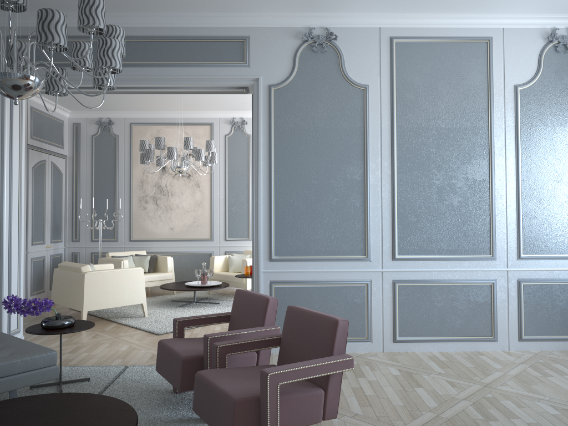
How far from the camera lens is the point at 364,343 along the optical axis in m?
3.98

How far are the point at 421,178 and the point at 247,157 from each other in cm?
404

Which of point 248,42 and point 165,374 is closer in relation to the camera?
point 165,374

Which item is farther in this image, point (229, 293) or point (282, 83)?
point (229, 293)

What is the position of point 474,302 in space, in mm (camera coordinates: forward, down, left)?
(4011, 801, -1554)

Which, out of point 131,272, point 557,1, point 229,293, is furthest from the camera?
point 229,293

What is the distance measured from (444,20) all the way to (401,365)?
109 inches

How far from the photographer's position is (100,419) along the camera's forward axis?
6.87ft

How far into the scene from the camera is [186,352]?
2.68 metres

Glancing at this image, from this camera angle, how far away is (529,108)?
4063 mm

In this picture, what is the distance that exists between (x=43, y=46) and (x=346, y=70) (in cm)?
256

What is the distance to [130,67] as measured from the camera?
401cm

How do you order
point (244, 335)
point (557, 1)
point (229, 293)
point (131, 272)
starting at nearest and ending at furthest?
1. point (244, 335)
2. point (557, 1)
3. point (131, 272)
4. point (229, 293)

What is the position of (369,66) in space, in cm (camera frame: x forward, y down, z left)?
(405, -114, -71)

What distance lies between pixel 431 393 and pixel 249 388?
4.81ft

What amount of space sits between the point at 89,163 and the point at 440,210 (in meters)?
5.63

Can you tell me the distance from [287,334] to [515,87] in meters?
2.92

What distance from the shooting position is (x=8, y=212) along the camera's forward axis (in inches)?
159

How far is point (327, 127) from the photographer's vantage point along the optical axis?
13.2 ft

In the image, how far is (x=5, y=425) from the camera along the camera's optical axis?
2037 mm

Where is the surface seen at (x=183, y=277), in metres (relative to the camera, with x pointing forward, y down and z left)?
(7.59, 1.13, 1.54)

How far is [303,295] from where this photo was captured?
399 centimetres

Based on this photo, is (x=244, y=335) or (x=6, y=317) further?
(x=6, y=317)
